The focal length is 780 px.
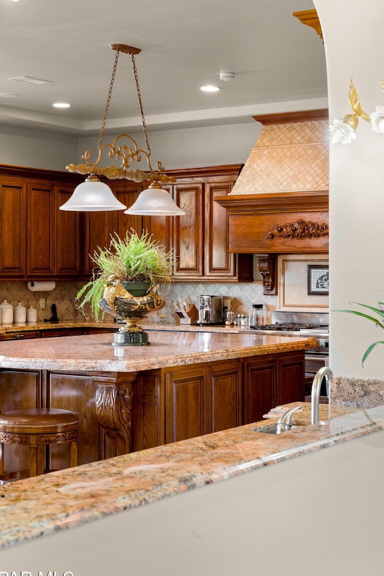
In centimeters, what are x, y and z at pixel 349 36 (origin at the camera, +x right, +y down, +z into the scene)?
(54, -87, 271)

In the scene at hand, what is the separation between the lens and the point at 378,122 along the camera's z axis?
2.58m

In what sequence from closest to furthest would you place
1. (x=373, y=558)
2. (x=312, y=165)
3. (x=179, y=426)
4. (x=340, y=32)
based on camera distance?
(x=373, y=558) < (x=340, y=32) < (x=179, y=426) < (x=312, y=165)

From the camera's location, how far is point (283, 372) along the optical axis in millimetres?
4965

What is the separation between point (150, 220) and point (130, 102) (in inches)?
49.2

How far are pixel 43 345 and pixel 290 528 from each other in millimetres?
2881

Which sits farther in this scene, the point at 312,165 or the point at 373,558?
the point at 312,165

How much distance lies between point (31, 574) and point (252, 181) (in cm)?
585

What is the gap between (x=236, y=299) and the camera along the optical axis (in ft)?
24.3

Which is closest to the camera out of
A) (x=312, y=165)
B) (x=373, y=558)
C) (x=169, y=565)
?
(x=169, y=565)

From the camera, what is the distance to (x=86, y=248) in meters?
7.84

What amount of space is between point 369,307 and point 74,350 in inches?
82.1

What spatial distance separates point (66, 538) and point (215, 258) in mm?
6006

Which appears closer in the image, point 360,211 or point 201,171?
point 360,211

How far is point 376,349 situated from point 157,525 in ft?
5.06

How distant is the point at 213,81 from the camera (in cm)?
590

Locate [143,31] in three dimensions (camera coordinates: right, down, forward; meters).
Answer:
(-0.29, -1.54, 4.72)

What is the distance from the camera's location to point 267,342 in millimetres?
4775

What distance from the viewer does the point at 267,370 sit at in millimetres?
4803

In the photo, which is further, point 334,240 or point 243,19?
point 243,19

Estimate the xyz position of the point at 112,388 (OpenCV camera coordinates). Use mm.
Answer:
(-382, 477, 3735)

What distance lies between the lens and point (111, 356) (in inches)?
151

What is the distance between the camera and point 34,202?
7299mm
